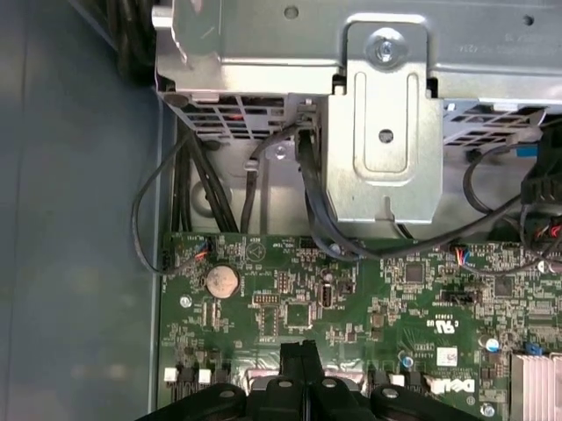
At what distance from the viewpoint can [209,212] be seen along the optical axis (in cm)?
24.1

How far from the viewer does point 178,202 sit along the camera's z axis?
23.9cm

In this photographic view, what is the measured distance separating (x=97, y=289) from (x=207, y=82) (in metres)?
0.102

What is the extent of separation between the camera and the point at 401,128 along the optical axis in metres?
0.143

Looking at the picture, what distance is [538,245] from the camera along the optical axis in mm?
218

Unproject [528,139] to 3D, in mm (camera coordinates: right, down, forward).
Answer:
(145, -44, 200)

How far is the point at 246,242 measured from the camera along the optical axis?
0.225 metres

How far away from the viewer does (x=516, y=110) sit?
15.2 centimetres

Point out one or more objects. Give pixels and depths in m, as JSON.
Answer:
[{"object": "metal bracket", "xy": [381, 132], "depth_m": 0.145}, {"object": "green board", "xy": [369, 307], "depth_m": 0.223}]

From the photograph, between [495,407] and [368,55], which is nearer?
[368,55]

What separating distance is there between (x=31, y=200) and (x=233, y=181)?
0.470 ft

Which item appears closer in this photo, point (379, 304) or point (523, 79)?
point (523, 79)

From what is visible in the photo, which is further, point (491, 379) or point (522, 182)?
point (491, 379)

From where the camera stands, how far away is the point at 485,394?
0.220 m

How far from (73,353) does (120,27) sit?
0.130m

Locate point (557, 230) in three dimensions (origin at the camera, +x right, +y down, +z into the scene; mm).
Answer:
(175, 10, 217)

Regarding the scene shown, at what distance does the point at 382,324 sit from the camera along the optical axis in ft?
0.724

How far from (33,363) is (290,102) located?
13.8 centimetres
